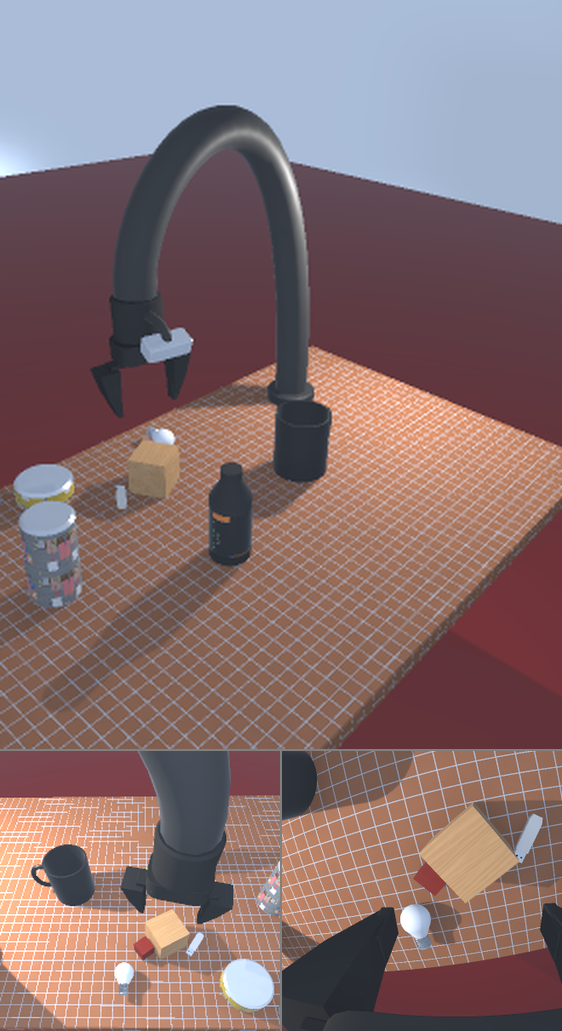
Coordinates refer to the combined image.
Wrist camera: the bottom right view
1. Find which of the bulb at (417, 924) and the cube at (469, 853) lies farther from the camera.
the bulb
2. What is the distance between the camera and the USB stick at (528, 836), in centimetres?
22.8 centimeters
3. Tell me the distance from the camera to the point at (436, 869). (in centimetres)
20.8 centimeters
